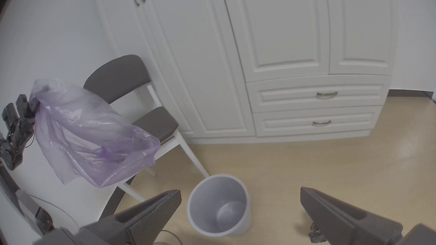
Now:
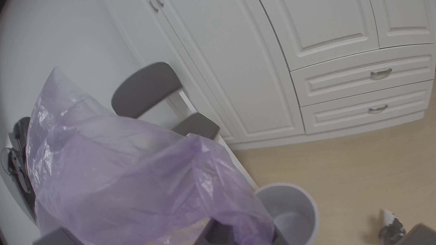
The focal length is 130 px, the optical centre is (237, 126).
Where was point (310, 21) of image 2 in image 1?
[269, 43]
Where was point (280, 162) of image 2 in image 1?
[232, 158]
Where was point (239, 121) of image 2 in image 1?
[199, 118]
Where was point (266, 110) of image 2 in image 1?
[223, 112]
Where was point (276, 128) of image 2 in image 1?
[231, 128]
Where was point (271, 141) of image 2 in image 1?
[227, 139]
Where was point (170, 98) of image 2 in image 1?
[139, 90]
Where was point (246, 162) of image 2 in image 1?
[203, 156]
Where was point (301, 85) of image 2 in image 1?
[254, 95]
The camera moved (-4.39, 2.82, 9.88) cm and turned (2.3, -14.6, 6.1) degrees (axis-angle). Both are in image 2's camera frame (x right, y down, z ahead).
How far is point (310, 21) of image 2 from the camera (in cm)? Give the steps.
Match in image 1: (269, 43)
Lens distortion: too large to triangulate
Estimated depth ≈ 34.3 cm
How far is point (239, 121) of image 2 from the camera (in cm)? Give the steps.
Match in image 1: (199, 118)
Lens distortion: small
Corrected for the turn = (199, 118) rotated by (-2.3, 14.6, -6.1) degrees = (233, 126)
Disparity in x = 233 - 239 = -6 px, too small to triangulate
Estimated depth ≈ 75.9 cm
